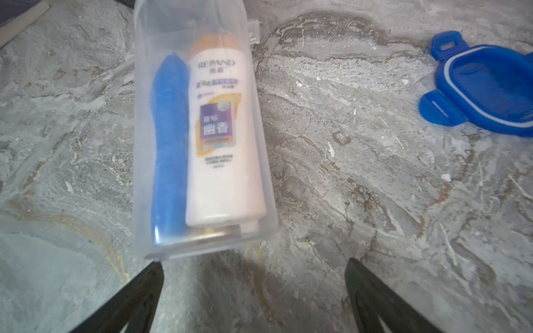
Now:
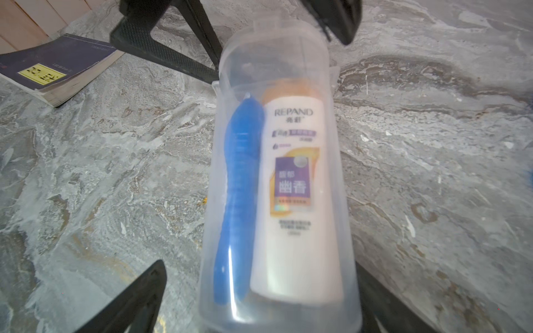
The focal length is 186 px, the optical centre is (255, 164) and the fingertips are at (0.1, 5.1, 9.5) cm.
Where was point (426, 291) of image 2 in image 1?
[339, 194]
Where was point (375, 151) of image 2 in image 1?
[307, 94]
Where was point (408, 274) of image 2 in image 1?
[327, 183]
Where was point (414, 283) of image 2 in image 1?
[331, 189]
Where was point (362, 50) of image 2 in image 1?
[300, 6]
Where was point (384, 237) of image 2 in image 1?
[311, 160]
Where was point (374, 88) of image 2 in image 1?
[309, 40]
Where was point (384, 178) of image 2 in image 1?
[313, 115]
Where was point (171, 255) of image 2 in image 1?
[123, 202]
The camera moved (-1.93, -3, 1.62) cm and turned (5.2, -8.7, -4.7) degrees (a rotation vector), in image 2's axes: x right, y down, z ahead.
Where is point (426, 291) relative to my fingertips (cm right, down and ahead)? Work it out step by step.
Same point in image 1: (339, 194)
Lens distortion: small
With the camera's turn undone = (339, 194) rotated by (-5.2, 8.7, 4.7) degrees = (374, 224)
Disparity in y = 224 - 291 = -67 px
Pixels from centre = 224 - 164 = 60 px
Depth = (focal length * move down - pixels from centre * move ahead) / disparity = (186 * (-3) - 60 * 1.62) / (-67) = (-558 - 97.2) / (-67) = -655.2 / (-67) = 9.8 cm
Right of the camera ≈ 9.0 cm
Down from the camera ≈ 6.3 cm
From the fingertips = (right, down, depth) - fingertips = (9.0, 6.3, 9.8) - (0.1, 5.1, 9.5) = (8.9, 1.2, 0.3) cm
Between the fingers? no
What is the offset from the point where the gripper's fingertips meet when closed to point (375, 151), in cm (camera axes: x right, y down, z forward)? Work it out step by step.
Same point in image 1: (307, 94)
Lens distortion: small, but non-square pixels can throw off triangulation
Estimated depth ≈ 15.1 cm
Right of the camera = (x - centre x) * depth / focal length = (375 - 255) * 15.1 / 186 = 9.7 cm
Down from the camera = (y - centre y) * depth / focal length = (151 - 164) * 15.1 / 186 = -1.1 cm
From the fingertips = (right, down, depth) - fingertips = (9.7, -1.1, 15.1) - (0.1, 5.1, 9.5) = (9.6, -6.2, 5.6) cm
Between the fingers? no
